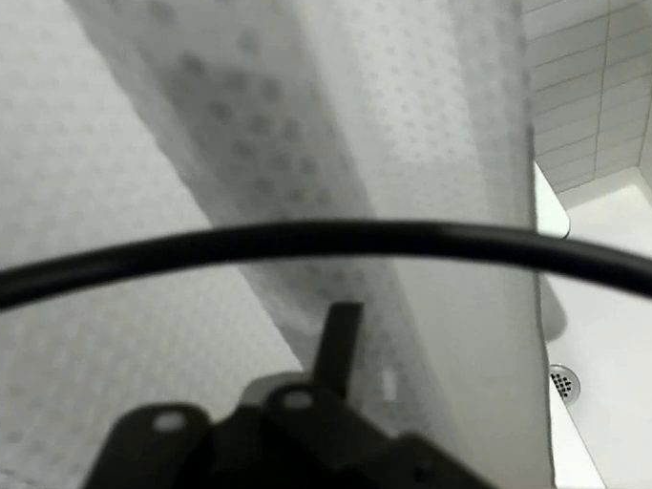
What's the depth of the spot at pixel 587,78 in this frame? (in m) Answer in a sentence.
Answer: The camera's distance to the spot at pixel 587,78 comes out to 1.74 m.
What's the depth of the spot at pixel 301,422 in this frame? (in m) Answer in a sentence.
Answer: The camera's distance to the spot at pixel 301,422 comes out to 0.11 m.
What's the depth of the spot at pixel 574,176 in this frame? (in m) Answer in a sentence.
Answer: The camera's distance to the spot at pixel 574,176 comes out to 2.10 m.
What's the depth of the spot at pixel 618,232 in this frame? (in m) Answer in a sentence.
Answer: The camera's distance to the spot at pixel 618,232 comes out to 2.09 m.
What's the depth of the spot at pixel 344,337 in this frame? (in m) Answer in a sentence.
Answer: The camera's distance to the spot at pixel 344,337 comes out to 0.14 m.
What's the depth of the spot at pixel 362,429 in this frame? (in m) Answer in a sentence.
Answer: The camera's distance to the spot at pixel 362,429 comes out to 0.10 m.
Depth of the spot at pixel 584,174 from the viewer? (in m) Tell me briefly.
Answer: The depth at the spot at pixel 584,174 is 2.10 m.
